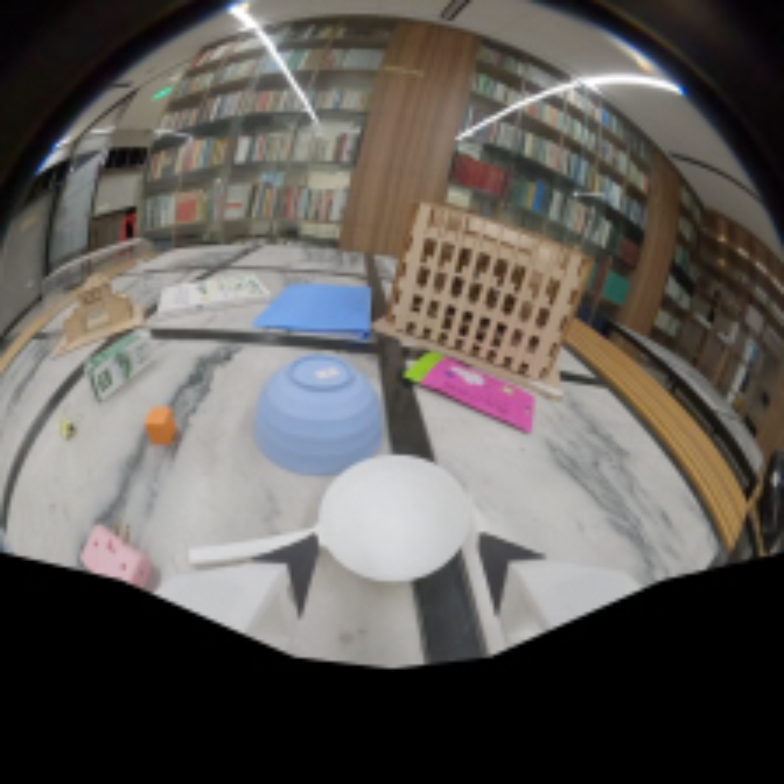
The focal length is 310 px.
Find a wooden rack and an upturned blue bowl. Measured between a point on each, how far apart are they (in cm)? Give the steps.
Wooden rack: pixel (484, 292), depth: about 49.9 cm
Upturned blue bowl: pixel (323, 414), depth: about 27.1 cm
Offset across the image: about 29.8 cm
Depth offset = 49.9 - 27.1 = 22.8 cm
Total distance = sqrt(offset across the image^2 + depth offset^2) = sqrt(29.8^2 + 22.8^2) = 37.5 cm
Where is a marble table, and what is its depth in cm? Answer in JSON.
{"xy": [579, 474], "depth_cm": 34.5}
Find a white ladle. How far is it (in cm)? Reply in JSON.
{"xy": [390, 516], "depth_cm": 22.7}
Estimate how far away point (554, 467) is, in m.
0.352
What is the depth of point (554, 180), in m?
1.868
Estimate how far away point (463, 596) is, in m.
0.197
